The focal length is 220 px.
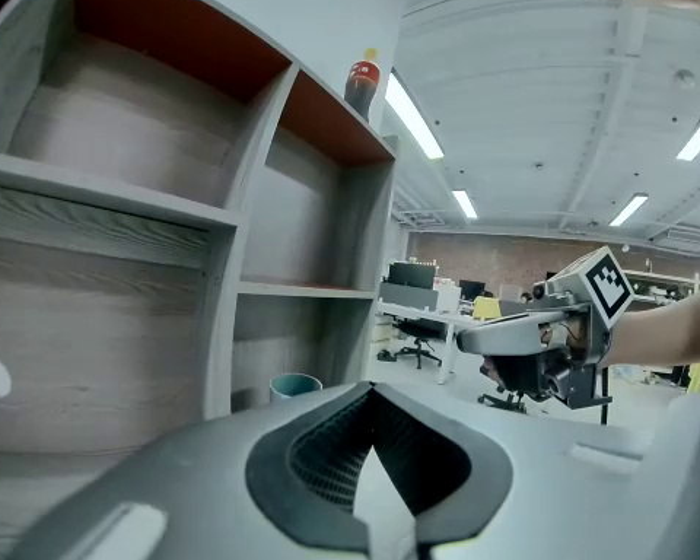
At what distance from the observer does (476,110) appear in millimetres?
1655

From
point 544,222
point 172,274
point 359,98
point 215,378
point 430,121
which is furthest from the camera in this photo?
point 544,222

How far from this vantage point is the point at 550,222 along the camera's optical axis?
3.168m

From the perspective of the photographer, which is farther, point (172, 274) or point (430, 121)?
point (430, 121)

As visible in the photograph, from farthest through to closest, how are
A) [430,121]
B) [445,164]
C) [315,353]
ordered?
[445,164], [430,121], [315,353]

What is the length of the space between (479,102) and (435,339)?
104.41 inches

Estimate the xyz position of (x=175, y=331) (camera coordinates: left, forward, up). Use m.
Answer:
(0.245, 0.267, -0.073)

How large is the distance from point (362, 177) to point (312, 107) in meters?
0.184

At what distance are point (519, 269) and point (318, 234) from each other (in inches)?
184.68

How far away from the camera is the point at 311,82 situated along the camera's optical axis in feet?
0.754

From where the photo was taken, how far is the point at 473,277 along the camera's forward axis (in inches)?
164.06

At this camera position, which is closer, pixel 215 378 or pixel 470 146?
pixel 215 378

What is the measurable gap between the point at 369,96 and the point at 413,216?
4252 millimetres

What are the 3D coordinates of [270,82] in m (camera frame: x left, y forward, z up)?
(0.113, 0.228, 0.262)

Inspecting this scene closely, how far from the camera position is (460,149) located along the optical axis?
2.351m

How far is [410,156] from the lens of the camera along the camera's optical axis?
281.7cm

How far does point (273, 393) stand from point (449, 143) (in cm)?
305.5

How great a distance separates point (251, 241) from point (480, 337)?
0.344 meters

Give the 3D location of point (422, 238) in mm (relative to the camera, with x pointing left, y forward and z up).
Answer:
(-1682, 4911, 981)

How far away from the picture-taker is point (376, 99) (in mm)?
512

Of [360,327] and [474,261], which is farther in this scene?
[474,261]

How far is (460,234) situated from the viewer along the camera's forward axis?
171.80 inches

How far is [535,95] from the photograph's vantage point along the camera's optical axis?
3.877ft
